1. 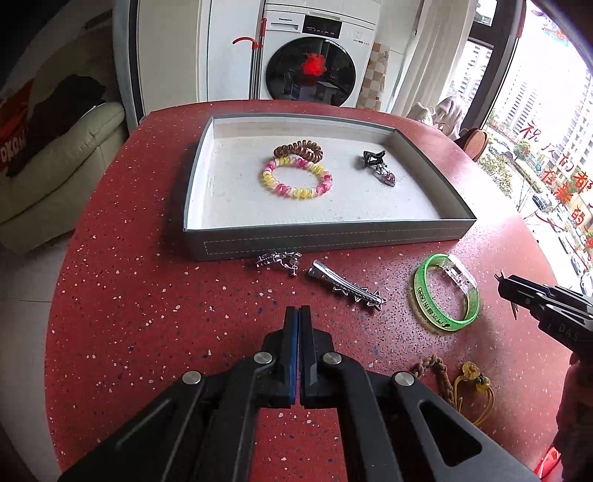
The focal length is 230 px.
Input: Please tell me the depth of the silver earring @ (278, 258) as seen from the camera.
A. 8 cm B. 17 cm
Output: B
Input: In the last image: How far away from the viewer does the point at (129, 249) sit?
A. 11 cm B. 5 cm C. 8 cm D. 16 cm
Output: D
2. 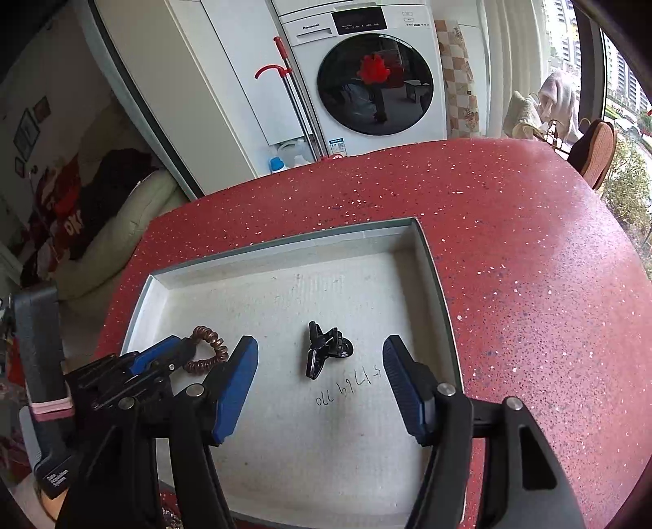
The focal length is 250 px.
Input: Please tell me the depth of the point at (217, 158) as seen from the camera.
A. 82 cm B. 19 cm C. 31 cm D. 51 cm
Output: A
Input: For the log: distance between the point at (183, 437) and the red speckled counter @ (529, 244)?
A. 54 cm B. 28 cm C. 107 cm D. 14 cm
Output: B
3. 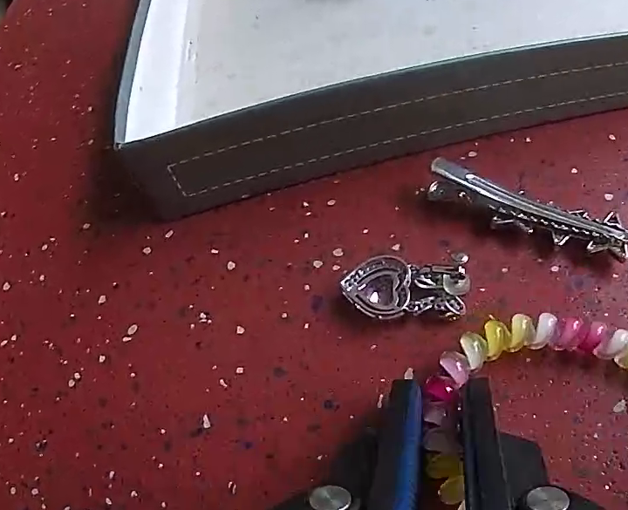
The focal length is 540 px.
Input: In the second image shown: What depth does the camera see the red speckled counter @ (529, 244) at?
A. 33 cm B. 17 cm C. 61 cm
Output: B
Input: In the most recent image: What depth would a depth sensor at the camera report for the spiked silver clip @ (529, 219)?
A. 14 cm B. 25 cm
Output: A
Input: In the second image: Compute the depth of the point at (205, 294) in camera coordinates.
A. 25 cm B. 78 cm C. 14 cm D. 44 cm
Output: A
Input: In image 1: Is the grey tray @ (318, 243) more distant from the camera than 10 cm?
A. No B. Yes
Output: B
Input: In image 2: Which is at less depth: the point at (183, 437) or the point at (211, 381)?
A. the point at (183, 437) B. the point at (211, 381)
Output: A
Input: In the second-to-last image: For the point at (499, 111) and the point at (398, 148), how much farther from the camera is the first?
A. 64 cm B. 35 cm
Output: B
